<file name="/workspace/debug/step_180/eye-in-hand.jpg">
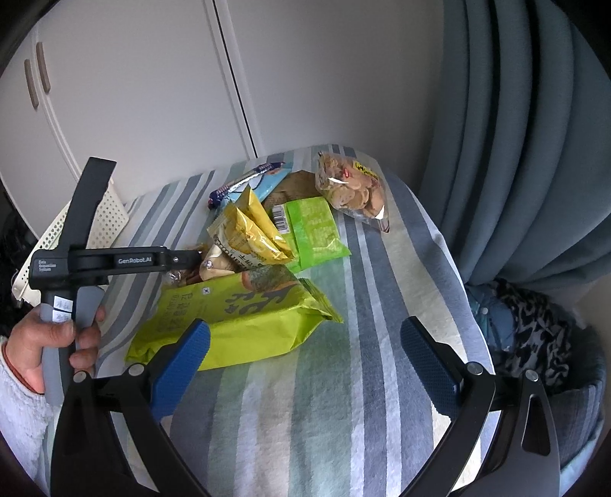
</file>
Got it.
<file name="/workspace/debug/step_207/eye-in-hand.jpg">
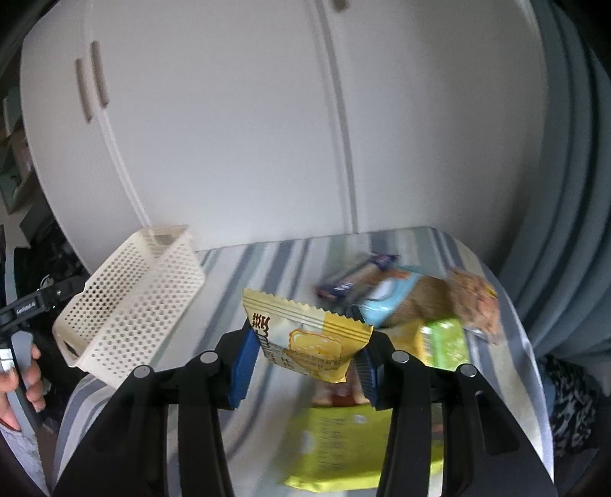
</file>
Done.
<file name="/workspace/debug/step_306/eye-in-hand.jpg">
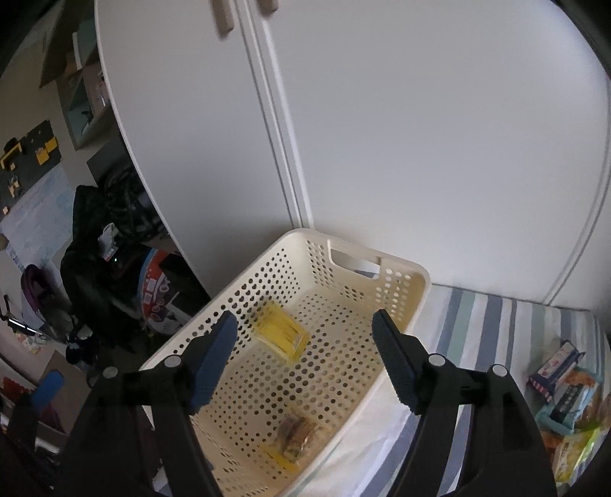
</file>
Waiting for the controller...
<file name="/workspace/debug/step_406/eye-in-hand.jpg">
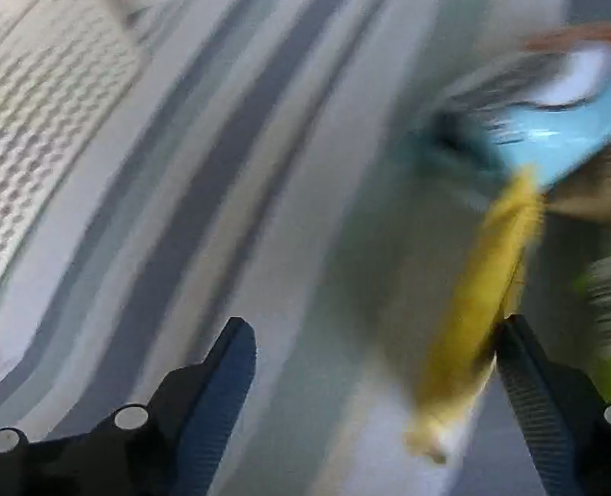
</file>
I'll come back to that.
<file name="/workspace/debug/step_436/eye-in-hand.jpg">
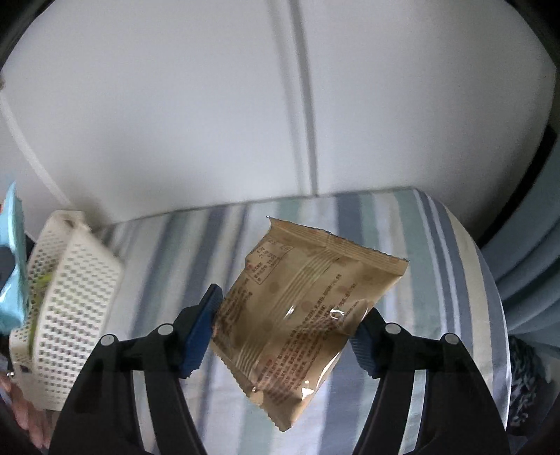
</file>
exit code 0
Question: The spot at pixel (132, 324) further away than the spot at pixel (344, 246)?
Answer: yes

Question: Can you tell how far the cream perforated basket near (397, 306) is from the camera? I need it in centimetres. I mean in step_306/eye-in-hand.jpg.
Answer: 26.3cm

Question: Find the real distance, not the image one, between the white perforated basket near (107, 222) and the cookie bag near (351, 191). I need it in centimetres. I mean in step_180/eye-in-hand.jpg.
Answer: 40.7cm

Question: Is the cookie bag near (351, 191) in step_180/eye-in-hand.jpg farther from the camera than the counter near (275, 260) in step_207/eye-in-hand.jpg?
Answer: no

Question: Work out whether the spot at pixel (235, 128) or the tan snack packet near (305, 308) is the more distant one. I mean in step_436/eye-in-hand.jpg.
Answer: the spot at pixel (235, 128)

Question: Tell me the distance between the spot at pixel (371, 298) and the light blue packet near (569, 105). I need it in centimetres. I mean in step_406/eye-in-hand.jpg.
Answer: 9.5cm

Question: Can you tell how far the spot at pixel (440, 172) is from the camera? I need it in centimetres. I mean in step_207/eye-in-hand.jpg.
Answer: 33.2cm

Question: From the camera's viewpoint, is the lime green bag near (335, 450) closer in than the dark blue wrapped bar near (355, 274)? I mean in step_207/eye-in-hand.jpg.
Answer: yes

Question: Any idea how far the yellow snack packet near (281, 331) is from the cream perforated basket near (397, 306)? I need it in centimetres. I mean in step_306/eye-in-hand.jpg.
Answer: 15.2cm

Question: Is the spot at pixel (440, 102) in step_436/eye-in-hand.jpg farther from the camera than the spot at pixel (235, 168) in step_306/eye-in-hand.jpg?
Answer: no

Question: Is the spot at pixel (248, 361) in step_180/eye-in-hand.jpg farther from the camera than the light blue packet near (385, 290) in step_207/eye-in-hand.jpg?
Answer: no

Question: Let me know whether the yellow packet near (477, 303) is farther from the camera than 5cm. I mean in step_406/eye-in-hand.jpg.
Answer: yes

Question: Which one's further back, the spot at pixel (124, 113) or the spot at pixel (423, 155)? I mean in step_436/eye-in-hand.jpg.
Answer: the spot at pixel (423, 155)

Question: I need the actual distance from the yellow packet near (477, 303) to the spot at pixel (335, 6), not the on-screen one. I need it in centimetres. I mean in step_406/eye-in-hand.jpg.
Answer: 22.7cm

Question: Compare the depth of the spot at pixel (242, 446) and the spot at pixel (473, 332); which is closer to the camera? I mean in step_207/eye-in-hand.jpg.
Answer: the spot at pixel (242, 446)

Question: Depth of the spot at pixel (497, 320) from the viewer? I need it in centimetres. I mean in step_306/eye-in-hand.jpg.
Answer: 24.1cm

